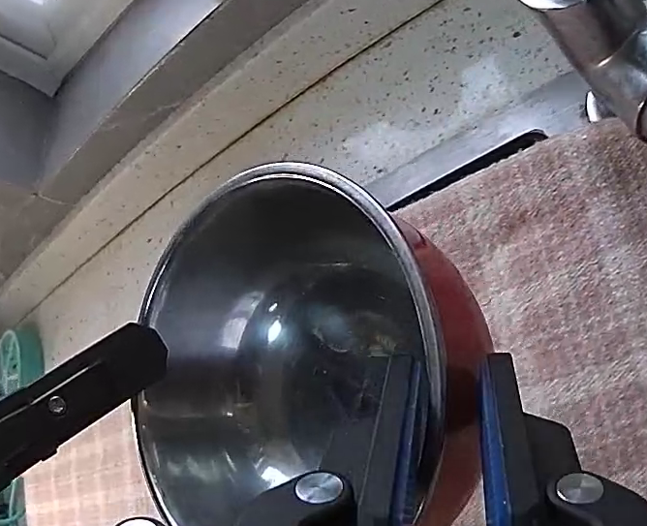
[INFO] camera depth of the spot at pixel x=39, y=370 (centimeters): 59.2
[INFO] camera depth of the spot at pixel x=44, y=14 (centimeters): 45.2
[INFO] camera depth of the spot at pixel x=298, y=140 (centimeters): 38.3
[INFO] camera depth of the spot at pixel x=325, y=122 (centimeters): 37.0
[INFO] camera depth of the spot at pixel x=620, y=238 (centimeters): 19.5
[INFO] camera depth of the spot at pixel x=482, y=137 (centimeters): 28.2
